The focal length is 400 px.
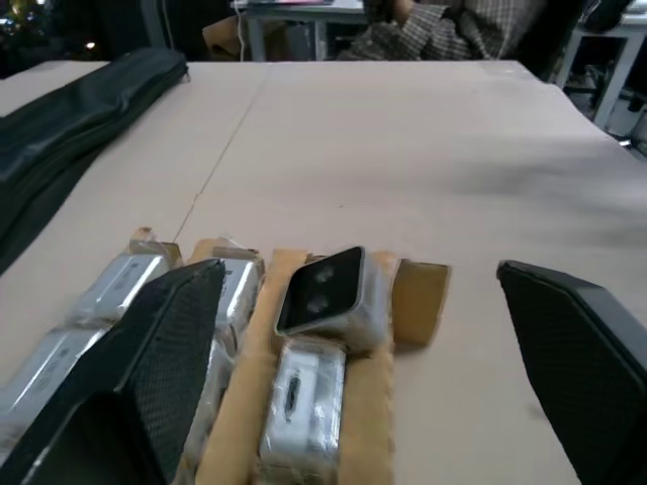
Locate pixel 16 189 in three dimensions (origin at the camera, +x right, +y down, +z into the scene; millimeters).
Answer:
(-214, -39, 273)

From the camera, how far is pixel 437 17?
812mm

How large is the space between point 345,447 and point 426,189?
23.4cm

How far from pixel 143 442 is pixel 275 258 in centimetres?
15.3

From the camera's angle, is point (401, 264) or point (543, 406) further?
point (401, 264)

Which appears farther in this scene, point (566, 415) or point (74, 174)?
point (74, 174)

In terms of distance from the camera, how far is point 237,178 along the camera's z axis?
341 mm

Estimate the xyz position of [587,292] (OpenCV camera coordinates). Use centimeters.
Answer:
(4.8, 0.9, 7.3)

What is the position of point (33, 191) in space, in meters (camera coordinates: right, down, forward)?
(-0.212, -0.039, 0.286)

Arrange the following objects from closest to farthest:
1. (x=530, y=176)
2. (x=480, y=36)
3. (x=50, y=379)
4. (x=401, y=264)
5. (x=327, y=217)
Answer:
(x=50, y=379) < (x=401, y=264) < (x=327, y=217) < (x=530, y=176) < (x=480, y=36)

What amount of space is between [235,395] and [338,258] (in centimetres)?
7.2

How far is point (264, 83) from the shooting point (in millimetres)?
548

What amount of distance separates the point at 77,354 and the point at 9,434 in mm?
32

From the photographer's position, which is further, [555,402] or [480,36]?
[480,36]

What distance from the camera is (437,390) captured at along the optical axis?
182mm

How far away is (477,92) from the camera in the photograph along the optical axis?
20.29 inches

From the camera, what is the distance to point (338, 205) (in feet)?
0.997

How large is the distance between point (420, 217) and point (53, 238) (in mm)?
259

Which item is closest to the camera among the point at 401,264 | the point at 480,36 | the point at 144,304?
the point at 144,304

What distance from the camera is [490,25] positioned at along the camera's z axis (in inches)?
31.37

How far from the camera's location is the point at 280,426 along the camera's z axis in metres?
0.125

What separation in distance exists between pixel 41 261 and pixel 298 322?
0.199 meters

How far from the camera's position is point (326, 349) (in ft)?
0.492
